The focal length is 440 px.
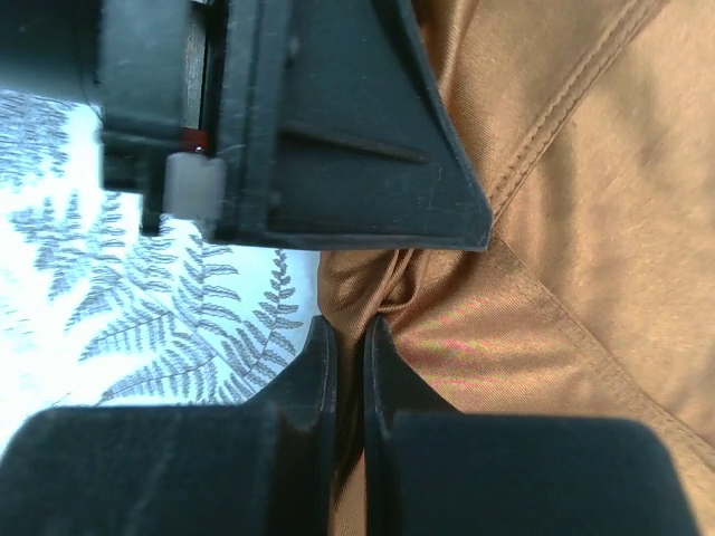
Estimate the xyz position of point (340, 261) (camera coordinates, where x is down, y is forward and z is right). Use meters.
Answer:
(-0.004, 0.142, -0.006)

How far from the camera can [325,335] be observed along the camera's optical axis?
4.87 inches

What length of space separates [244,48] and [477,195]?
77mm

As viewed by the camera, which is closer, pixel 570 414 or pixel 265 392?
pixel 570 414

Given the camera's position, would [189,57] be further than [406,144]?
No

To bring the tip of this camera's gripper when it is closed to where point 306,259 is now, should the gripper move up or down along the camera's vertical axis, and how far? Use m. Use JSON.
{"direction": "up", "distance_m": 0.024}

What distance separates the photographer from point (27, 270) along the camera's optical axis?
17.1 centimetres

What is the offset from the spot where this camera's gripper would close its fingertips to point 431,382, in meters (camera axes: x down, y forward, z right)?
(0.018, 0.001, 0.027)

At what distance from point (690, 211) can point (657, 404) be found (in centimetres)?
6.5

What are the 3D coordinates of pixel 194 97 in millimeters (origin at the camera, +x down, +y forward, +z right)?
(-27, 68, -26)

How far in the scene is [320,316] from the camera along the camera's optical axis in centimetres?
14.5

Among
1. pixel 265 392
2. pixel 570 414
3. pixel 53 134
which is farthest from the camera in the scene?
pixel 53 134

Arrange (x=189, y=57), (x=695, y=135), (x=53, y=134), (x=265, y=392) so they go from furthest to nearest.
(x=53, y=134) > (x=695, y=135) > (x=265, y=392) > (x=189, y=57)

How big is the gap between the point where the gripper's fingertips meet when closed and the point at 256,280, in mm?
40

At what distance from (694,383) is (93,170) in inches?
8.84

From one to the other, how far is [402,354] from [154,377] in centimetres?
9.6

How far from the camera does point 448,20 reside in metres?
0.134

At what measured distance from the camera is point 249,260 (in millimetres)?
158

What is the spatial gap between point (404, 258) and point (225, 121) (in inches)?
3.19

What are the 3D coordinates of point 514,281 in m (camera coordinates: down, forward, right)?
(0.003, 0.146, 0.052)

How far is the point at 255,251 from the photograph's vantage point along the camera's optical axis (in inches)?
6.21

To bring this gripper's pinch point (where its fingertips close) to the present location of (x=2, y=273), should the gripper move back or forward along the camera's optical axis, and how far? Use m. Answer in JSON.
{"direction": "forward", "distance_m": 0.024}

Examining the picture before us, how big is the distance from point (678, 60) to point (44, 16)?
0.162m

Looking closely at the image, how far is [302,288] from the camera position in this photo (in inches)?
6.16

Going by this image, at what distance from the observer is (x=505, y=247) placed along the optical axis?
14.6cm

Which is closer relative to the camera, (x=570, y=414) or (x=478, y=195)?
(x=570, y=414)

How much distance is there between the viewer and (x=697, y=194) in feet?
0.449
